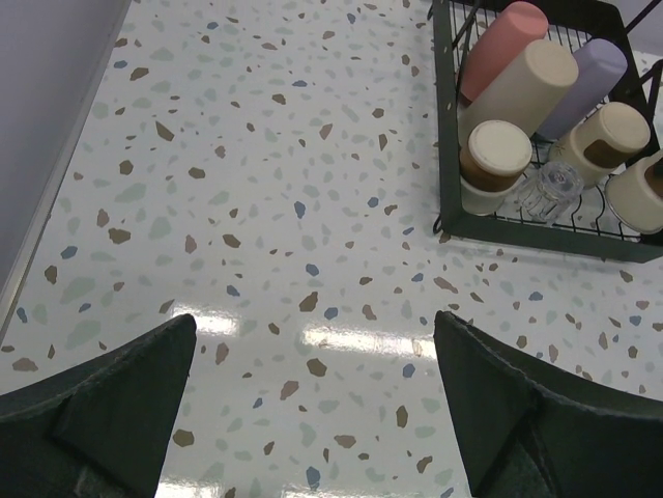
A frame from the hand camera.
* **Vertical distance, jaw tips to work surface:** 0.270 meters
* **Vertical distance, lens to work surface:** 0.416 meters
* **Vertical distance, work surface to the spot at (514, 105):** 0.115 meters
